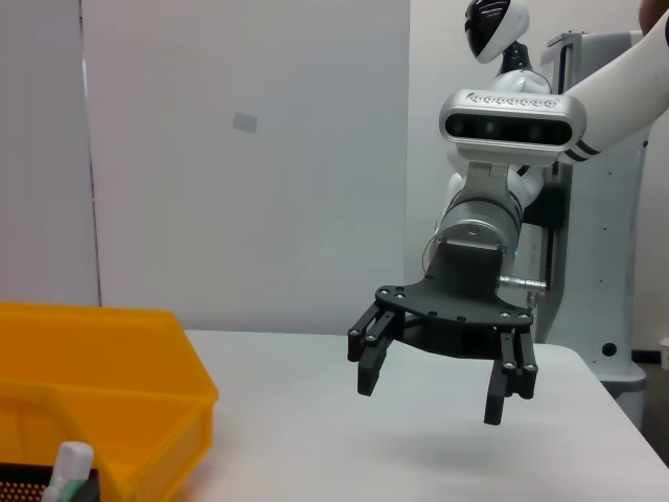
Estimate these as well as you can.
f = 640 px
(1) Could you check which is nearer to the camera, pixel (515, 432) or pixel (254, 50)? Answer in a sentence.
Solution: Pixel (515, 432) is the nearer one.
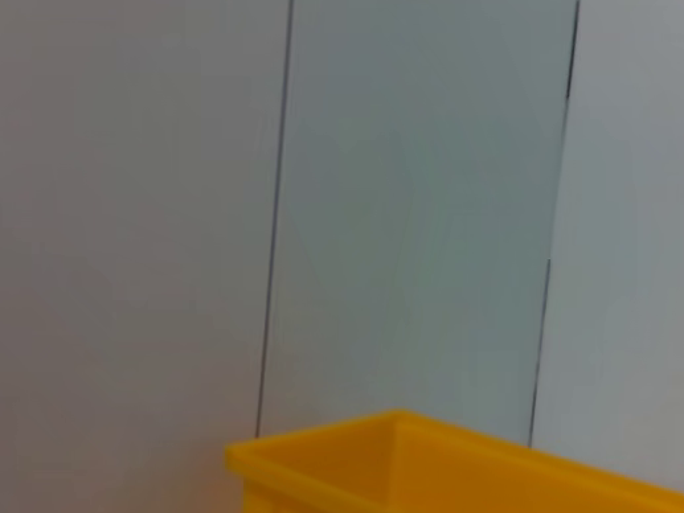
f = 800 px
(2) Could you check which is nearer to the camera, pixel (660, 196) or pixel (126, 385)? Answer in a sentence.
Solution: Pixel (126, 385) is the nearer one.
